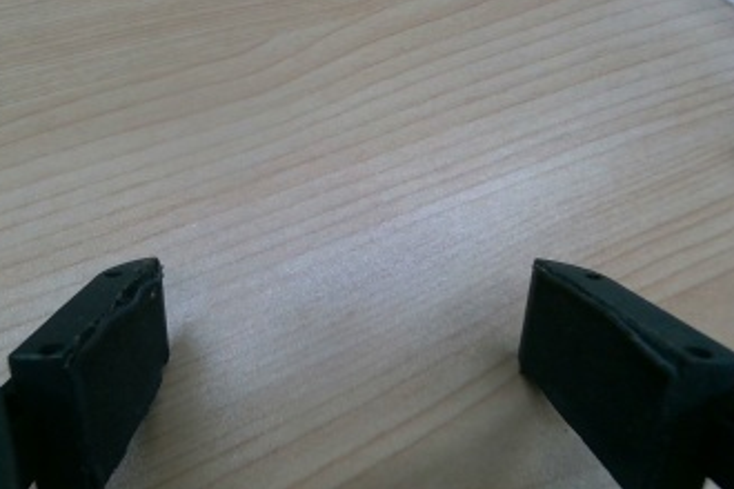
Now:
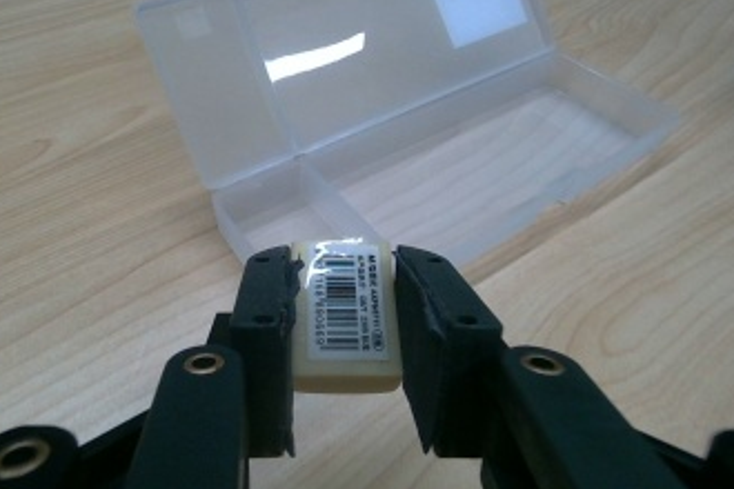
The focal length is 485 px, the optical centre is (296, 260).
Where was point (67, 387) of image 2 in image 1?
[530, 54]
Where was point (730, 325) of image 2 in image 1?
out of view
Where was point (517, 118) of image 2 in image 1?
out of view
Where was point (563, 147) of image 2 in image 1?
out of view
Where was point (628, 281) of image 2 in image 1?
out of view
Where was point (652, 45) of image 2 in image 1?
out of view
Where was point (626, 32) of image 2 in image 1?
out of view
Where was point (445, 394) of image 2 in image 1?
on the gripper
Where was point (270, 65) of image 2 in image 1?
out of view
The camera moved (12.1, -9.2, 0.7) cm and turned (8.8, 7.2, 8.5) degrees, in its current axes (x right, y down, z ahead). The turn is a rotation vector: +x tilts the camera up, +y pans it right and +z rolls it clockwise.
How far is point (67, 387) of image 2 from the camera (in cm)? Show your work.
In image 1: (530, 54)
Lens distortion: small
Corrected for the turn = (530, 54) rotated by (-8.8, -7.2, -8.5) degrees = (425, 120)
Disparity in x = 425 - 67 = 358 px
Pixels from centre = 425 - 296 = 129 px
Depth = (focal length * move right - pixels from centre * move ahead) / disparity = (485 * 12.1 - 129 * 0.7) / 358 = (5868.5 - 90.3) / 358 = 5778.2 / 358 = 16.1 cm
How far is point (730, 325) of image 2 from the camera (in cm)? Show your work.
In image 1: out of view, so can't triangulate
Depth ≈ 18.0 cm
